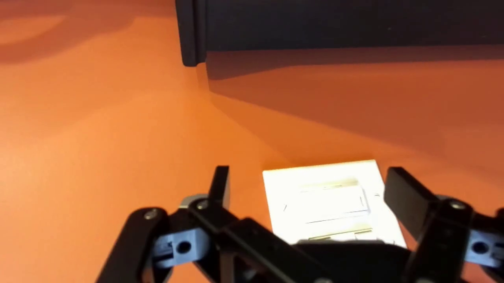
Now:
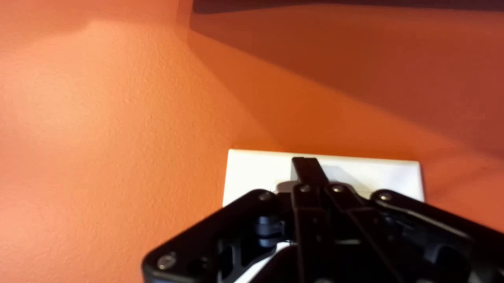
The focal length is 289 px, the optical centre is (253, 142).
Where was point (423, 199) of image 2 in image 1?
[382, 180]
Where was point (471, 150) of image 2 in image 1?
[400, 147]
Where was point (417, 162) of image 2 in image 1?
[374, 160]
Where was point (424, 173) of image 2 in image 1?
[380, 166]
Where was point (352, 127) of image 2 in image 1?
[333, 145]
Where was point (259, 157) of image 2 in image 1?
[284, 173]
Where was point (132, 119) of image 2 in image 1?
[188, 162]
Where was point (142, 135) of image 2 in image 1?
[198, 172]
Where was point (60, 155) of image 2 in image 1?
[140, 197]
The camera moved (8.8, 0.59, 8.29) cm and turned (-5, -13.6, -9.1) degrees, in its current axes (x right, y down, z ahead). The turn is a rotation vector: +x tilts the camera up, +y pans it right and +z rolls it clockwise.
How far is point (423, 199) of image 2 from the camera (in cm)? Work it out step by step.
Same point in image 1: (382, 180)
Lens distortion: small
With the camera's turn undone = (382, 180) rotated by (5, 13.6, 9.1) degrees = (466, 187)
Shift in x = 466 - 423 = 43 px
Pixels from centre = 466 - 253 = 213 px
Depth = (focal length · move right - pixels from centre · move ahead) / shift = (289 · 8.8 - 213 · 8.29) / 43 = (2543.2 - 1765.77) / 43 = 777.43 / 43 = 18.1 cm
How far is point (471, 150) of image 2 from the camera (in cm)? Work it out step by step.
Same point in image 1: (400, 147)
Lens distortion: small
With the camera's turn undone = (400, 147) rotated by (5, 13.6, 9.1) degrees = (499, 154)
Shift in x = 499 - 471 = 28 px
Pixels from centre = 499 - 253 = 246 px
Depth = (focal length · move right - pixels from centre · move ahead) / shift = (289 · 8.8 - 246 · 8.29) / 28 = (2543.2 - 2039.34) / 28 = 503.86 / 28 = 18.0 cm
